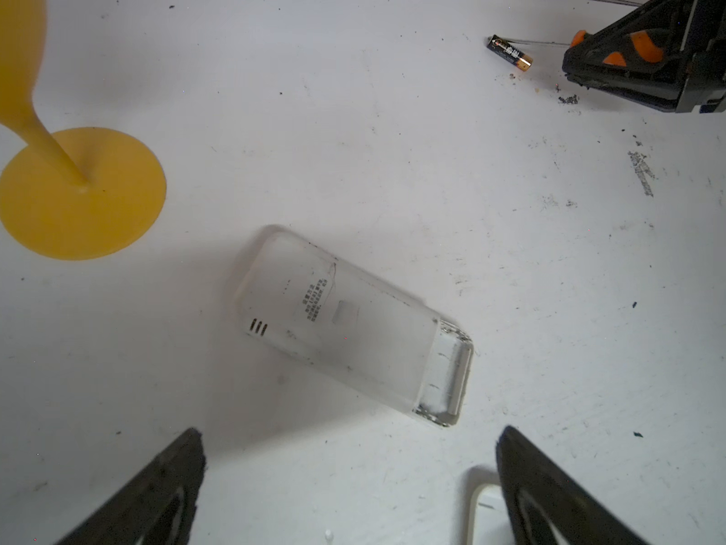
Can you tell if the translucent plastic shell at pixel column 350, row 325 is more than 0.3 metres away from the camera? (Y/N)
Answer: N
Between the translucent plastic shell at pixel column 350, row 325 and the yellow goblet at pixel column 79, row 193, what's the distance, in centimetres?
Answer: 15.5 centimetres
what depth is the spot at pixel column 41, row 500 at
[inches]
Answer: 4.7 inches
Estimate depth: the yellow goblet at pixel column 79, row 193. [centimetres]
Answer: 15.1 centimetres
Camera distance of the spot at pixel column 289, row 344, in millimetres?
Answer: 149 millimetres
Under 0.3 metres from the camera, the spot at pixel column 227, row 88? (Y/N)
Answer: Y
